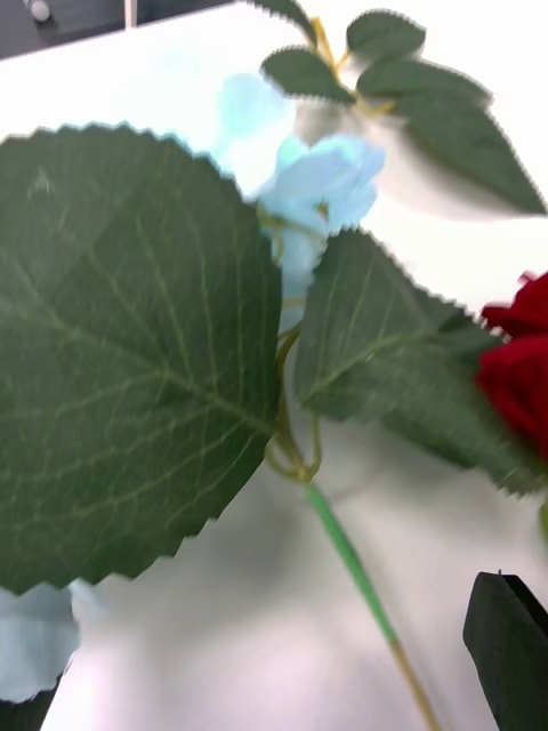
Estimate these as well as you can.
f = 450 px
What's the depth to the large dark leaf seen at column 127, row 344? (Unit: inches)
Roughly 3.3 inches.
I need the depth offset of the surface at column 512, row 171 relative to the surface at column 50, row 394, please. (Unit: inches)
Roughly 3.9 inches.
Is the camera more than 2 inches away from the surface at column 47, row 548? Write 1 for yes and 0 for no.
1
How far from the camera would you say the surface at column 458, row 87 is? (Unit: inches)
Roughly 7.6 inches.
Tell me if the surface at column 91, row 708 is farther away than the surface at column 23, row 327. Write 1 for yes and 0 for no.
1
